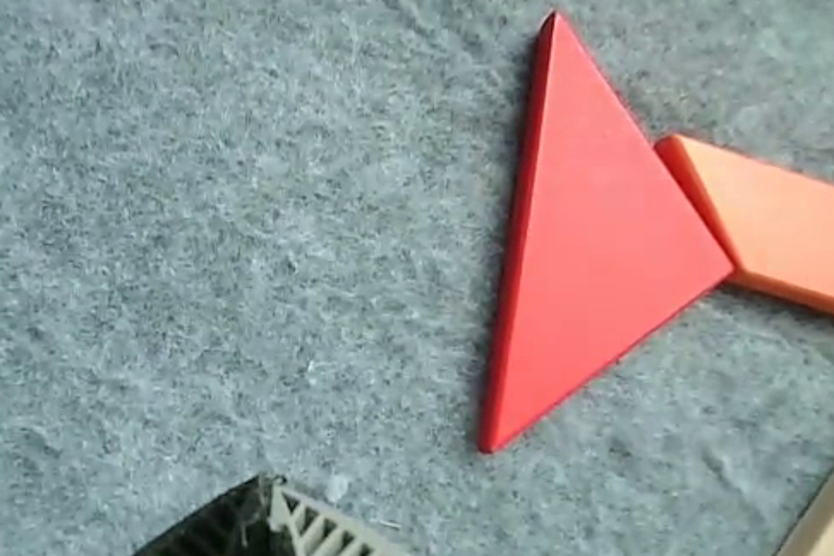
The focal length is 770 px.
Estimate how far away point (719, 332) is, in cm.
17.4
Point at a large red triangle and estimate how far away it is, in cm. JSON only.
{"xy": [589, 247], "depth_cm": 16.3}
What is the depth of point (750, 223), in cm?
16.7
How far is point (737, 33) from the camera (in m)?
0.178
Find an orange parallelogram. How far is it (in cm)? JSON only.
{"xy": [785, 223], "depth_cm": 16.8}
